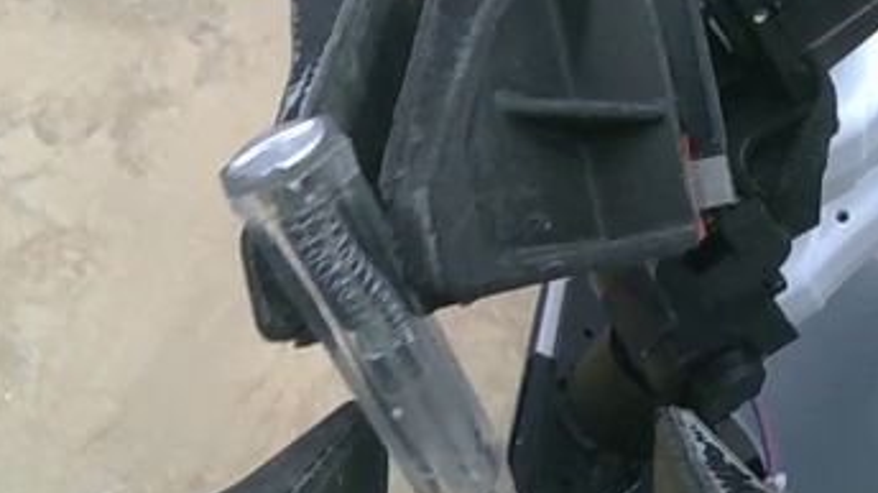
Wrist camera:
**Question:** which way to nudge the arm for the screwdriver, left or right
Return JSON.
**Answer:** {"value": "left"}

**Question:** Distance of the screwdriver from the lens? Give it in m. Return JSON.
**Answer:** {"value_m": 0.097}

